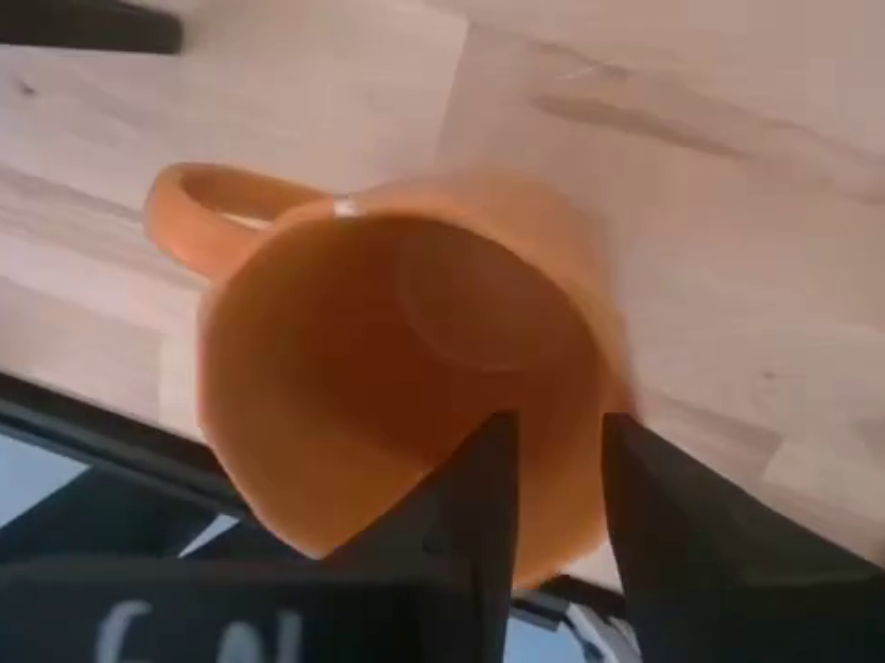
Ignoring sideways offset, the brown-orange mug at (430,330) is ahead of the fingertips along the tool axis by 0.087 metres.
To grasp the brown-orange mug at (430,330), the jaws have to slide left.
